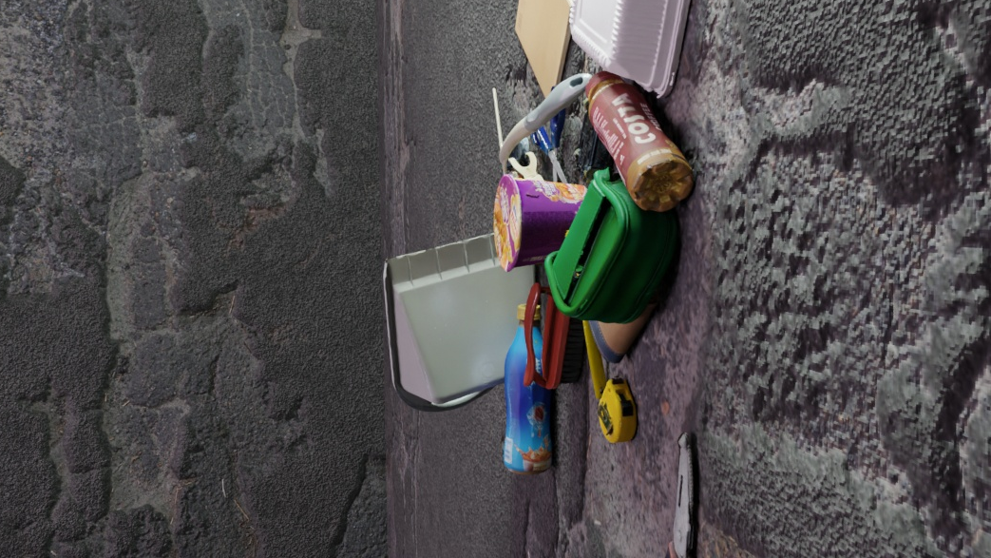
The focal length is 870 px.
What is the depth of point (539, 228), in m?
0.957
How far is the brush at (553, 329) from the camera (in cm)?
103.9
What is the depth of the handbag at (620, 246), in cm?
82.5
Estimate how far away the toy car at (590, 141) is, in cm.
93.4
